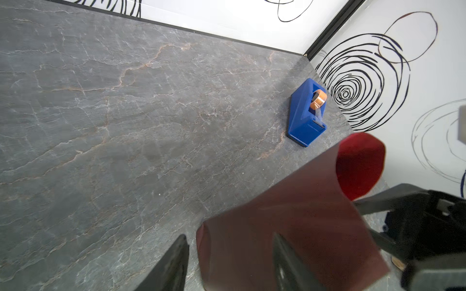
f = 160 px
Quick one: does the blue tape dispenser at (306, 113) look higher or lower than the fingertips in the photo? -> higher
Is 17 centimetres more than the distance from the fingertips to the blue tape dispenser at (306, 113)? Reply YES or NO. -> NO
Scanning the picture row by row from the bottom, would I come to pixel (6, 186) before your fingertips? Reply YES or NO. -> NO
